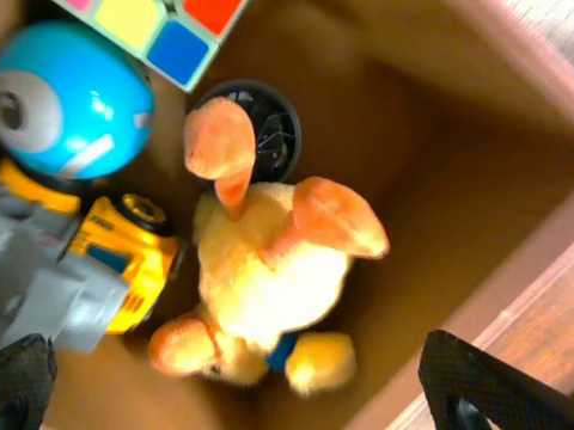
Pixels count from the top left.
find the forward offset of the toy @ (282, 233) from the fingertips along the gripper's pointing direction
Answer in a sentence. Depth-wise, along the approach, the toy @ (282, 233) lies in front of the fingers by 2.3 inches.
Where does the toy @ (282, 233) sit laterally compared with the fingertips? Answer in a sentence. The left-right offset of the toy @ (282, 233) with respect to the end effector is 0.6 inches right.
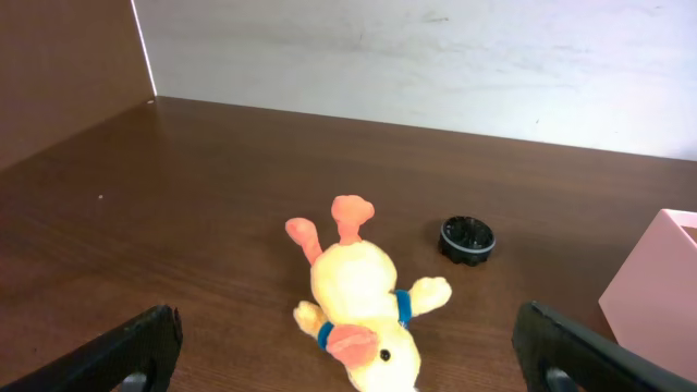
find the forward offset of the yellow plush duck @ (356, 325) from the fingertips along the gripper's pointing direction
Answer in a sentence. Depth-wise, along the approach, the yellow plush duck @ (356, 325) lies in front of the fingers by 4.1 inches.
Where does the small black round cap @ (468, 241) sit laterally compared with the fingertips? Answer in a sentence. The left-right offset of the small black round cap @ (468, 241) with respect to the end effector is 4.6 inches right.
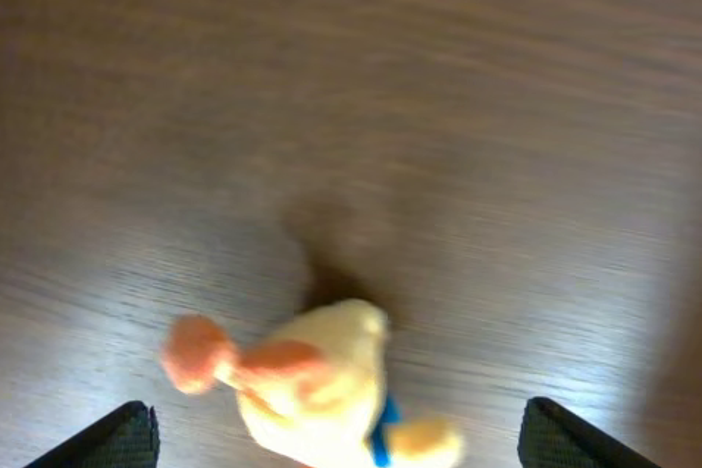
find the forward offset of the toy @ (319, 414) from the fingertips along the gripper's pointing direction
Answer in a sentence. Depth-wise, along the approach, the toy @ (319, 414) lies in front of the fingers by 3.2 inches.
Where does the toy @ (319, 414) sit laterally compared with the fingertips? Answer in a sentence. The left-right offset of the toy @ (319, 414) with respect to the end effector is 0.4 inches left.
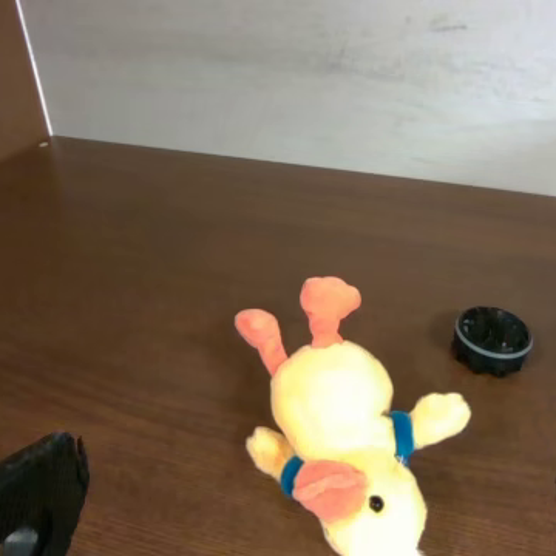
find the forward offset of the toy @ (335, 457) from the fingertips along the gripper's pointing direction
Answer in a sentence. Depth-wise, along the approach, the toy @ (335, 457) lies in front of the fingers by 4.2 inches.
Where does the toy @ (335, 457) sit laterally compared with the fingertips? Answer in a sentence. The left-right offset of the toy @ (335, 457) with respect to the end effector is 0.2 inches right.
